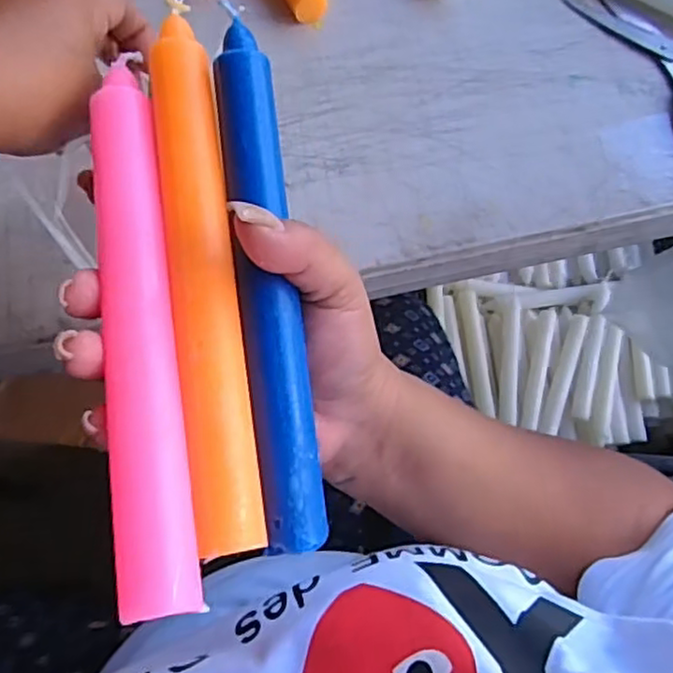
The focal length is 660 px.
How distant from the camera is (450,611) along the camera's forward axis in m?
0.237

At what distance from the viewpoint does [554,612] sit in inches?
9.81

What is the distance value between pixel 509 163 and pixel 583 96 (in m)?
0.075

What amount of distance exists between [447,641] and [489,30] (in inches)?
15.67

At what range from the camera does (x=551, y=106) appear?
0.420 metres

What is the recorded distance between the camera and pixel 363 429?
10.88 inches

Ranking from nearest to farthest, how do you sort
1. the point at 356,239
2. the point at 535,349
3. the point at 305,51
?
1. the point at 356,239
2. the point at 305,51
3. the point at 535,349

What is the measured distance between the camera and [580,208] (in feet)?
1.321

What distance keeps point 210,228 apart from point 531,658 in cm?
18.3

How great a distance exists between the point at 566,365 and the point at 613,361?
0.061 m

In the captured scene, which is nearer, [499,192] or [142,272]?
[142,272]

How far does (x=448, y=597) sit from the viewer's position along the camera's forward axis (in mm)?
244

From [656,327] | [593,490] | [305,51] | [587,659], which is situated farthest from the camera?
[656,327]

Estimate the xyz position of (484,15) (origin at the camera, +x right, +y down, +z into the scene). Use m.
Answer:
(0.107, -0.232, 0.455)

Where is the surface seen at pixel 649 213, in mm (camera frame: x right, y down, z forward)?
(207, -81, 414)

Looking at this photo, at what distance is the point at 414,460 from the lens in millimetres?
285

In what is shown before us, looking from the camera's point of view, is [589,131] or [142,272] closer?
[142,272]

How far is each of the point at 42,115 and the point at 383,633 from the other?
0.231 m

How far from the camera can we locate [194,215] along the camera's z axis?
0.797 ft

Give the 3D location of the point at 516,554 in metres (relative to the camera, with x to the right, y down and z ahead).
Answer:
(0.080, 0.096, 0.294)

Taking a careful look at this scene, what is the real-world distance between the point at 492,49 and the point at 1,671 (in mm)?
550

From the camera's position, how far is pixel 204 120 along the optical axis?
0.257 meters

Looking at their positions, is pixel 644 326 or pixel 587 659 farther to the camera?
pixel 644 326
